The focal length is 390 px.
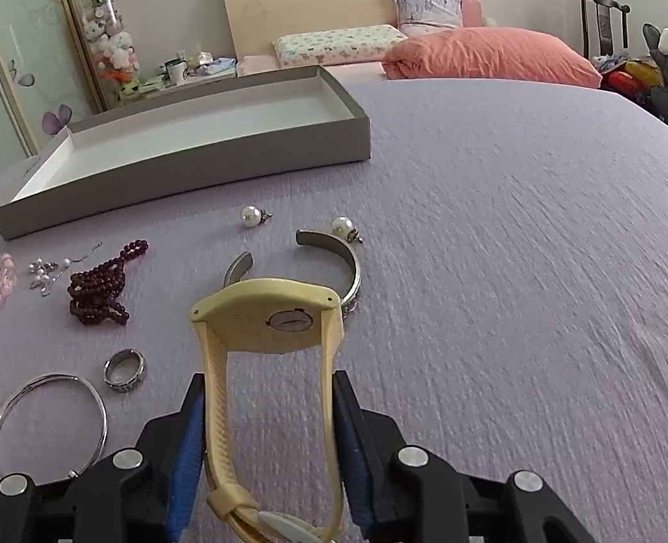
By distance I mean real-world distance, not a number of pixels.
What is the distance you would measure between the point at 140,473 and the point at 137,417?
9.3 cm

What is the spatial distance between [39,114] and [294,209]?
180.0 cm

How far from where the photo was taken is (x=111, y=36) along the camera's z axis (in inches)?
61.68

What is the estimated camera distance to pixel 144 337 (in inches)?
6.77

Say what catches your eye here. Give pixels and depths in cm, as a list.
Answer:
- cuff [352,260]: 19.7 cm
- cream-yellow watch [272,317]: 11.5 cm
- tray [177,171]: 25.9 cm

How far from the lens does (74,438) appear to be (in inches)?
5.09

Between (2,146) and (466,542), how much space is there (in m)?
1.74

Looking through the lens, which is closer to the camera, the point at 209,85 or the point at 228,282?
the point at 228,282

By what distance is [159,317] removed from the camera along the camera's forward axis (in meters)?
0.18

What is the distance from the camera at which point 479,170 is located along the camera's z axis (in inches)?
10.58

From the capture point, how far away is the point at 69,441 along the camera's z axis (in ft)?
0.42

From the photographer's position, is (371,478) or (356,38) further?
(356,38)

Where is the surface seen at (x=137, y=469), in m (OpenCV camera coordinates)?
(-0.036, 0.038, 0.061)

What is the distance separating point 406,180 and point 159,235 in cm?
16.9

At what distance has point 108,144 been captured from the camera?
1.268ft

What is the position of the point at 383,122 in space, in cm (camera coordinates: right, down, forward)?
(4.9, -13.7, 34.4)

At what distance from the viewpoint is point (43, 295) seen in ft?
0.65

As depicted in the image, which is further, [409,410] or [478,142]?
[478,142]
